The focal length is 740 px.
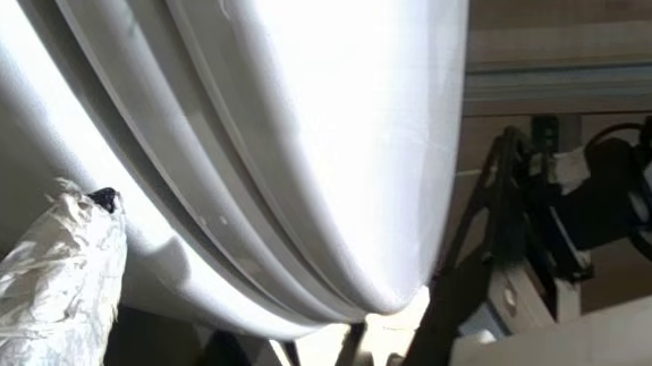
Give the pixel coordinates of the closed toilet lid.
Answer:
(314, 52)

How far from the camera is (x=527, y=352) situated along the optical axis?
403 mm

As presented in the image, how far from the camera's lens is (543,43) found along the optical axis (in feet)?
4.887

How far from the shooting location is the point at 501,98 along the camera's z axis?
4.777 ft

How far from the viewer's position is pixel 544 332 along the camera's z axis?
40.9 centimetres

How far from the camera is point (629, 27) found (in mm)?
1410

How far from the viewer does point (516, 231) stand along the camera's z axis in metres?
0.585
